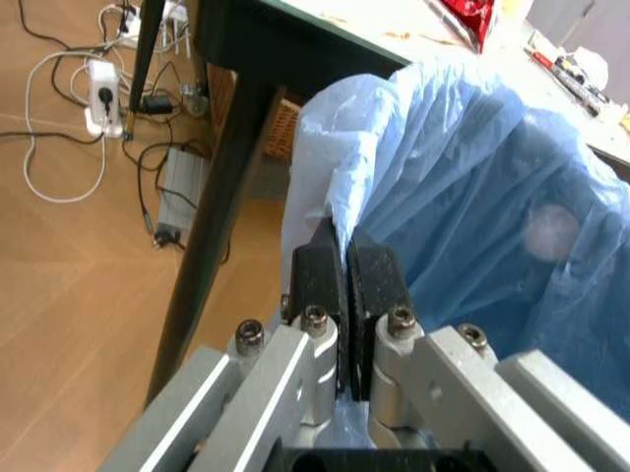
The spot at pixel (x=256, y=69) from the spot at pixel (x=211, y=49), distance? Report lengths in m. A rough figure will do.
0.03 meters.
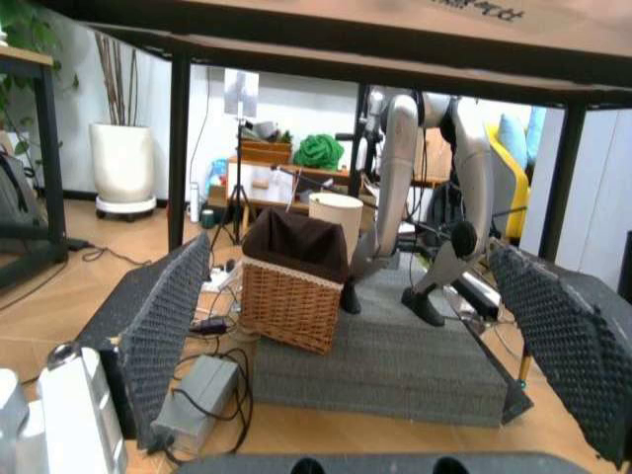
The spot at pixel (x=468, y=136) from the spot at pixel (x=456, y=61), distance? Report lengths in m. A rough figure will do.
0.51 meters.
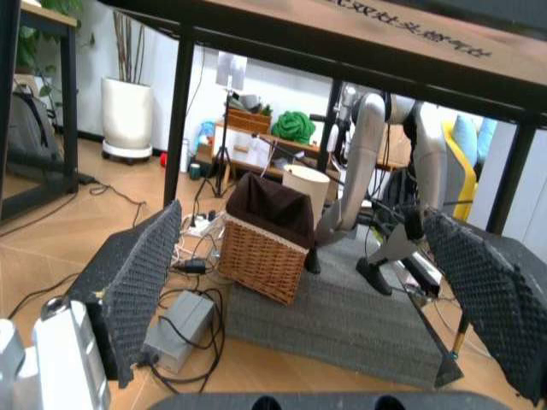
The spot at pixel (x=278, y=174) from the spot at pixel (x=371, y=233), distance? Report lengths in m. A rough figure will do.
0.85 meters.
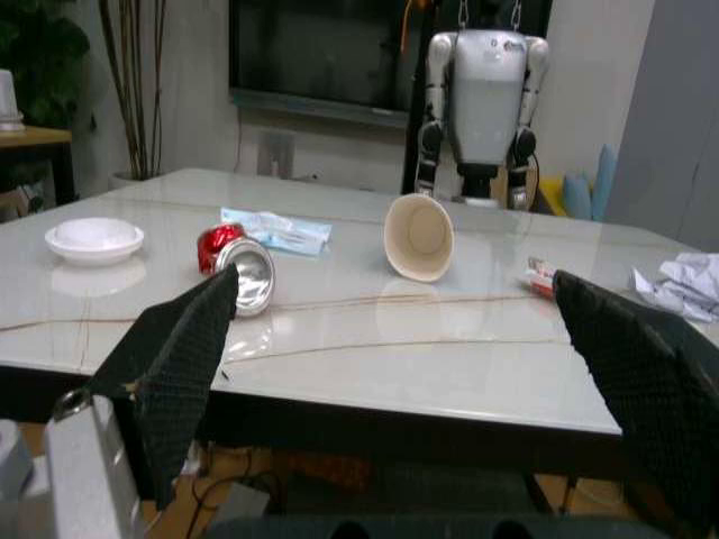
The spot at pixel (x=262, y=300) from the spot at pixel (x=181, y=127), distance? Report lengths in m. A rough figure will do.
2.54 meters.
